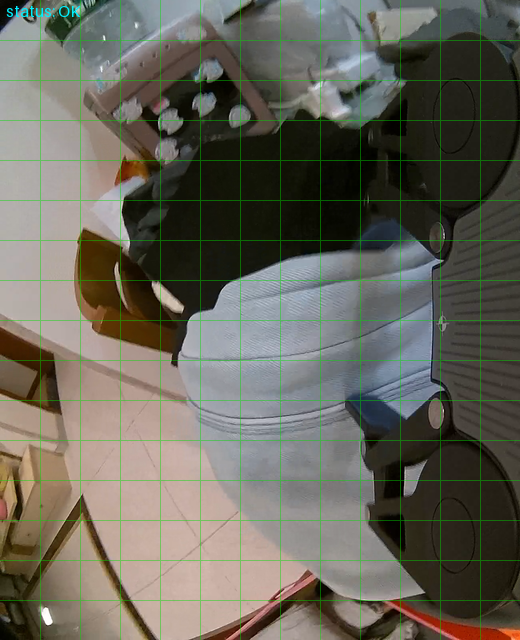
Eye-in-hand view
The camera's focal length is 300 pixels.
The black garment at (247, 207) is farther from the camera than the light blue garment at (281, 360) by 2.4 cm.
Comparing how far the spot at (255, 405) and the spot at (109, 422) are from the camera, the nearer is the spot at (255, 405).
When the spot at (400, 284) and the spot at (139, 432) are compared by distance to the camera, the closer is the spot at (400, 284).
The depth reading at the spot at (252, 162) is 18.7 cm.
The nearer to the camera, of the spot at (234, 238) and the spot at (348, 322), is the spot at (348, 322).
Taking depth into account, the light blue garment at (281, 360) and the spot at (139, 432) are 154.7 cm apart.
